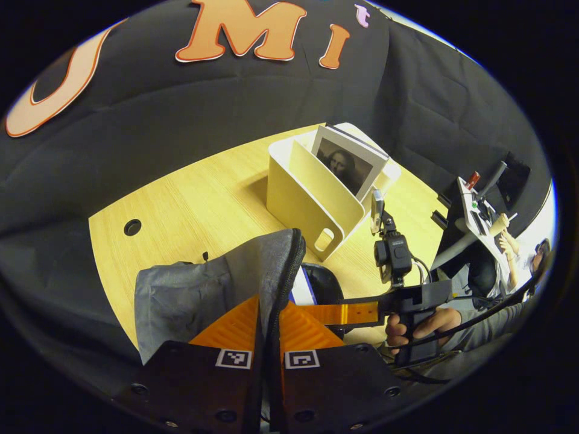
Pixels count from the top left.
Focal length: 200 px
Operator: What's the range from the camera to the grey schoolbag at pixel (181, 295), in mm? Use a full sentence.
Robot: Measured from the camera, the grey schoolbag at pixel (181, 295) is 293 millimetres away.
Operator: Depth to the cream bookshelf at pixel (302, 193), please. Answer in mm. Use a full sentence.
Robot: Along the camera's viewing axis, the cream bookshelf at pixel (302, 193) is 349 millimetres out.
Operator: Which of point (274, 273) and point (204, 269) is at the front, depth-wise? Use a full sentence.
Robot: Of point (204, 269) and point (274, 273), the one nearer the lens is point (274, 273).
